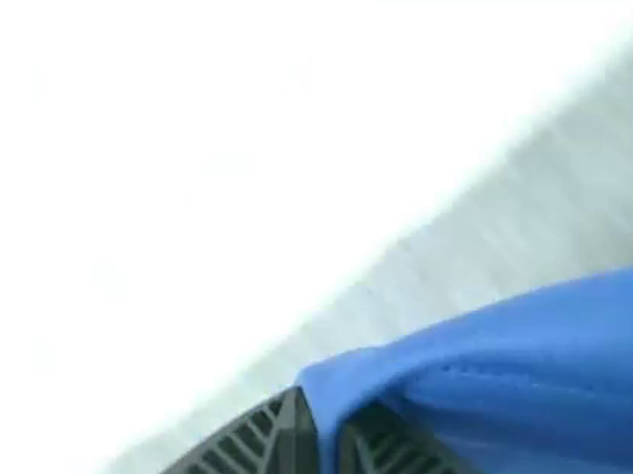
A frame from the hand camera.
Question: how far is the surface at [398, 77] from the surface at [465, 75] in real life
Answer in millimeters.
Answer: ~44 mm

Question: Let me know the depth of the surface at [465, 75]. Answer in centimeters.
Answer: ~44.9 cm

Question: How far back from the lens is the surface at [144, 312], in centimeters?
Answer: ~53.2 cm

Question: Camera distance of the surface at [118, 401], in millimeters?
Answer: ~595 mm

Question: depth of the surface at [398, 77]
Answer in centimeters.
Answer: ~44.5 cm

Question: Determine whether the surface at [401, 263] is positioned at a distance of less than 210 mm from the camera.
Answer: No

